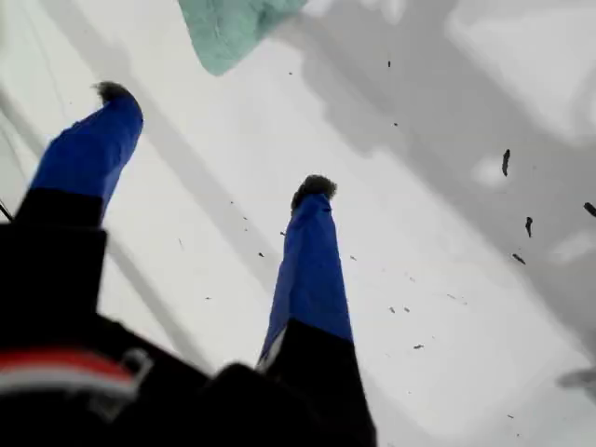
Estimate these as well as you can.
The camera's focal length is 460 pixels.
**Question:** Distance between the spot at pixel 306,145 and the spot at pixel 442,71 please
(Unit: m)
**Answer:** 0.079 m

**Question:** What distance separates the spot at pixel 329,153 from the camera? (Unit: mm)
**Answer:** 230 mm

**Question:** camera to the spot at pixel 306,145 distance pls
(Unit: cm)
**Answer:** 23.7 cm

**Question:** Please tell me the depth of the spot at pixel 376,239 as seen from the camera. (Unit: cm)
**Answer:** 23.8 cm

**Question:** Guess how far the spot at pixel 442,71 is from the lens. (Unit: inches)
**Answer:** 7.1 in

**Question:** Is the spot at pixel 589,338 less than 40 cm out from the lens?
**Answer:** Yes

